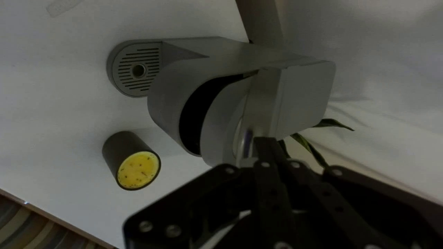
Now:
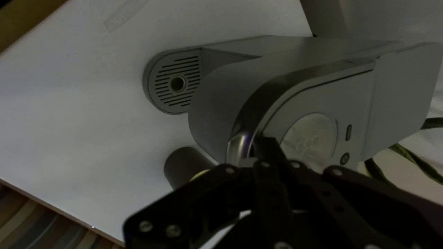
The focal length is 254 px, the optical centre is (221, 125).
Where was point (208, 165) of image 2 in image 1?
[143, 148]
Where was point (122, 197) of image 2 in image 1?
[58, 175]
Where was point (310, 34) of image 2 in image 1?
[246, 40]
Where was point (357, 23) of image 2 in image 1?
[291, 33]
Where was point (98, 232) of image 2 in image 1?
[32, 208]
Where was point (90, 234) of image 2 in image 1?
[23, 211]
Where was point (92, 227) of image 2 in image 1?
[25, 202]
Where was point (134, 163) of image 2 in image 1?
[73, 143]
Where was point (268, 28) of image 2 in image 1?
[209, 30]
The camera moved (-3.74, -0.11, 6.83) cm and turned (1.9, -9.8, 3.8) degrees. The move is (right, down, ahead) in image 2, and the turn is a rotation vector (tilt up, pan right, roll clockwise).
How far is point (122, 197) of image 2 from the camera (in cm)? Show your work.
In image 1: (58, 175)
Lens distortion: small
With the camera's turn undone = (58, 175) rotated by (-1.9, 9.8, -3.8) degrees = (116, 188)
Parallax in y = 188 - 197 = -9 px, too small to triangulate
Depth ≈ 48.5 cm
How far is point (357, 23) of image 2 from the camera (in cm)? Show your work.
In image 1: (291, 33)
Lens distortion: small
With the camera's turn undone = (291, 33) rotated by (-1.9, 9.8, -3.8) degrees = (333, 31)
Parallax in x = 333 - 357 = -24 px
Pixels from centre = 333 - 221 = 112 px
Depth = (focal length · move right - pixels from centre · move ahead) / parallax = (254 · (-3.74) - 112 · 6.83) / (-24) = (-949.96 - 764.96) / (-24) = -1714.92 / (-24) = 71.5 cm
